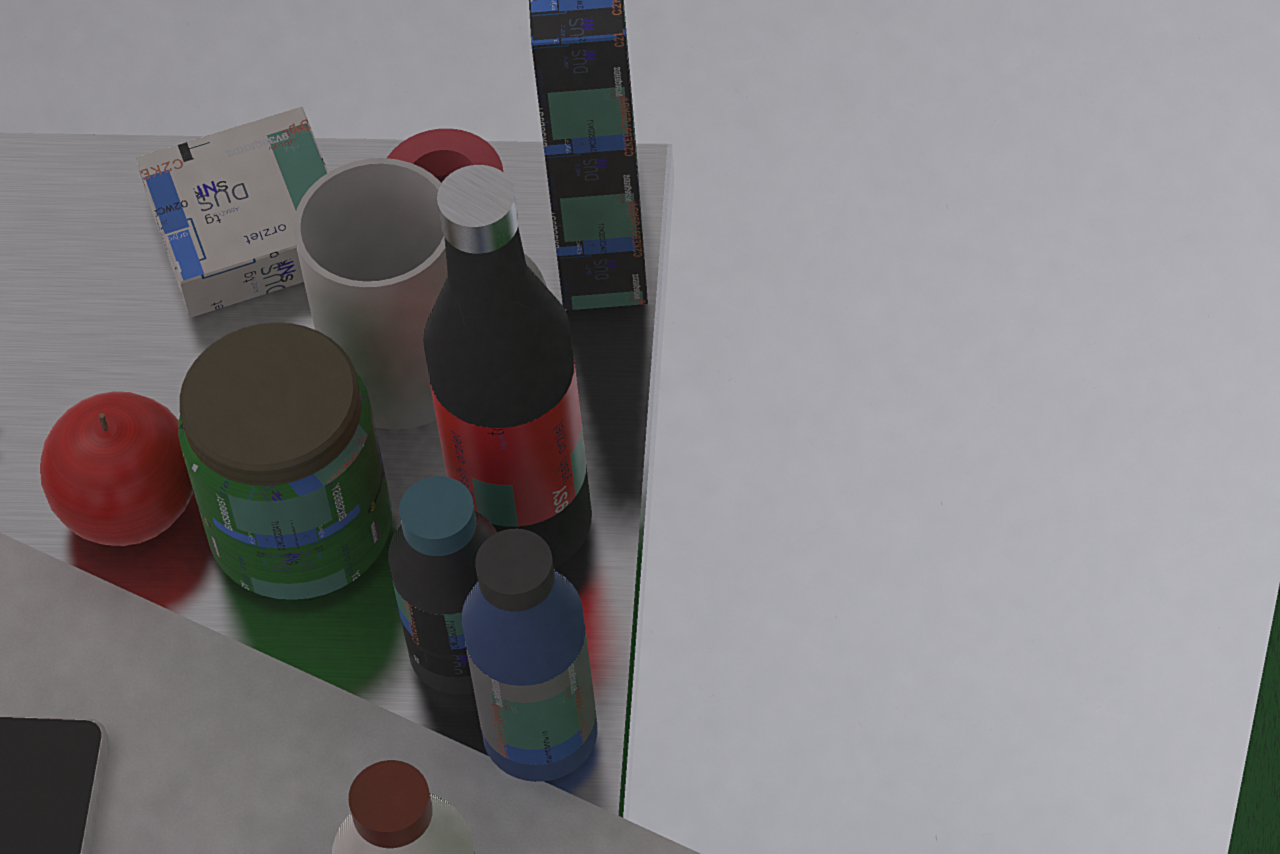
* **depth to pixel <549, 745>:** 1.4 meters
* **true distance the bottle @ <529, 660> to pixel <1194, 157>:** 1.5 meters
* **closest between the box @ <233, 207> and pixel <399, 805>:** Pixel <399, 805>
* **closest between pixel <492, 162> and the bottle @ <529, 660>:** The bottle @ <529, 660>
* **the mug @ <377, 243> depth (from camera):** 1.6 meters
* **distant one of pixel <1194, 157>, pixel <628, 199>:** Pixel <1194, 157>
